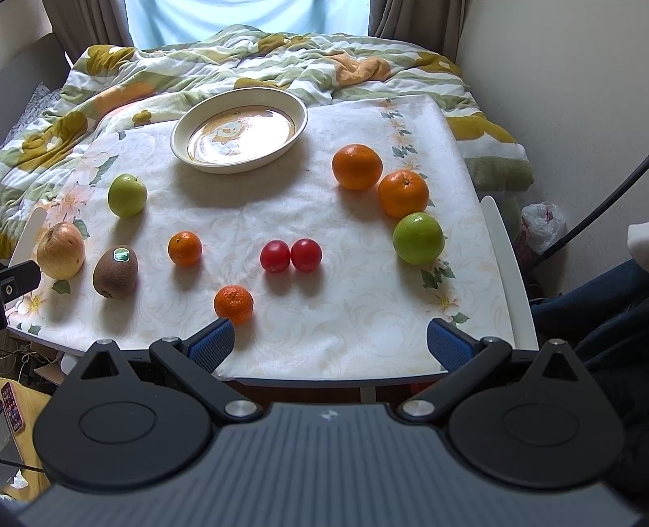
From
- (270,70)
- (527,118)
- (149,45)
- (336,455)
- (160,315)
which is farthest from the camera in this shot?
(149,45)

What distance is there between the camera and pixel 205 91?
75.3cm

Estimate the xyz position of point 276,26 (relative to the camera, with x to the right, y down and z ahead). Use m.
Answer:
(-0.265, -1.146, 1.237)

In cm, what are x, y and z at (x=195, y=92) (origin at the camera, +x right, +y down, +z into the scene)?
(-39.6, -46.7, 75.2)

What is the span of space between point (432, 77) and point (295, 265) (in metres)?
0.931

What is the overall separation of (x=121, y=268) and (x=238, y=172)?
0.188 m

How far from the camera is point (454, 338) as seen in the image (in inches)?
4.08

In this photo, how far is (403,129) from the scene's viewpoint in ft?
1.406

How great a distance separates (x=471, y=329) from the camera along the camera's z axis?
259 millimetres

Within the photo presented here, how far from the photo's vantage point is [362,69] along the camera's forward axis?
858 mm

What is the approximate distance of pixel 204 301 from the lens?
0.902ft

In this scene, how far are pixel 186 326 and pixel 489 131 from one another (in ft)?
2.224

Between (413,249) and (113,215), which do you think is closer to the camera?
(413,249)

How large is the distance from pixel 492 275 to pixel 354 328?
15.8cm

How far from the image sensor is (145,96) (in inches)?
31.10

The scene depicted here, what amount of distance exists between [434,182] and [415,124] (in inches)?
5.09

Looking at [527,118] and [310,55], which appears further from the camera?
[310,55]

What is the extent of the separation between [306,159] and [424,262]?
7.96 inches

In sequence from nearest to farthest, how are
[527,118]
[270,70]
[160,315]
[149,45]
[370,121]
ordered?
1. [160,315]
2. [370,121]
3. [527,118]
4. [270,70]
5. [149,45]

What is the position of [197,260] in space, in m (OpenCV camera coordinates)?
(-0.134, 0.012, 0.291)

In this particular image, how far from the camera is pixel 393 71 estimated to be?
34.80 inches

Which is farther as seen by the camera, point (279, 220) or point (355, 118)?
point (355, 118)

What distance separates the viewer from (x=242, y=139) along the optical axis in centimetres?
39.6
